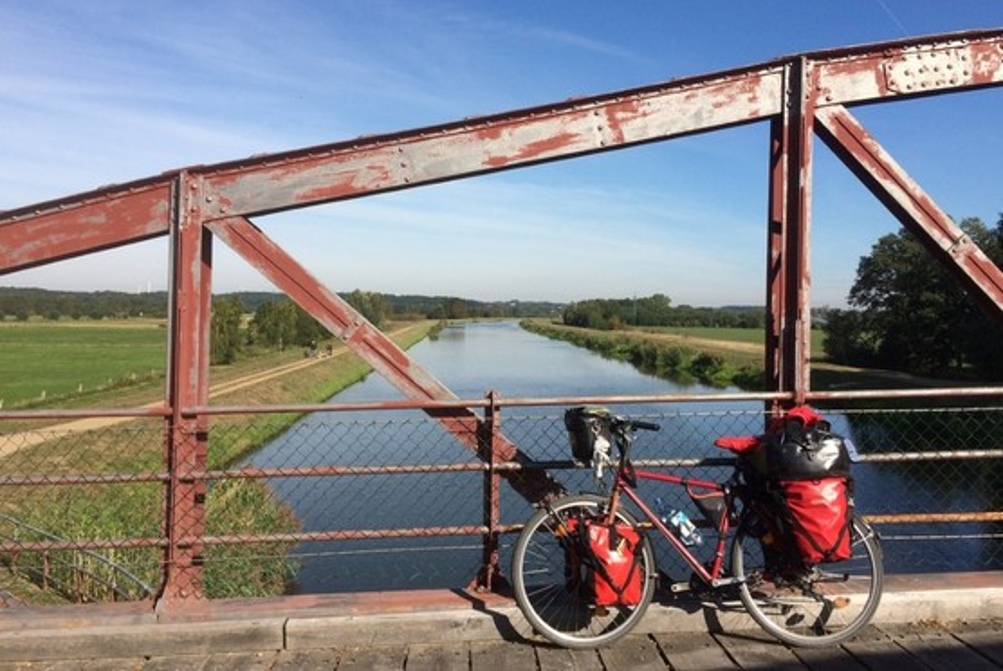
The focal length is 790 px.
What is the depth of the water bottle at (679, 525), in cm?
415.6
